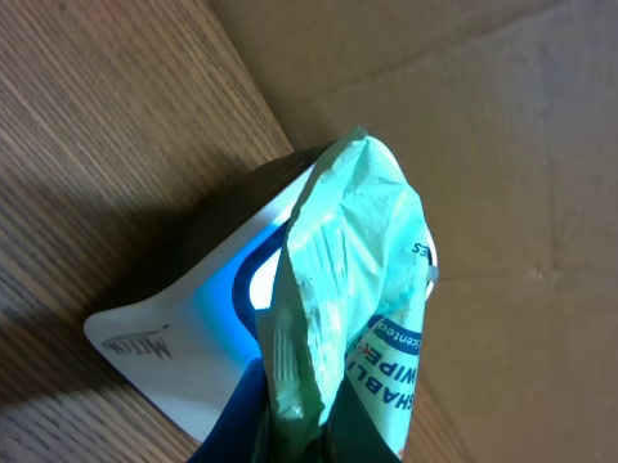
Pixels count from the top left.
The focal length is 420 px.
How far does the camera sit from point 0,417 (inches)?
5.2 in.

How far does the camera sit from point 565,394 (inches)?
11.9 in.

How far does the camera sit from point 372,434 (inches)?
2.4 in.

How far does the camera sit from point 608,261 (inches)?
8.8 in.

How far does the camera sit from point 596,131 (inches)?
7.4 in.

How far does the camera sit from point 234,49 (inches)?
8.9 in.

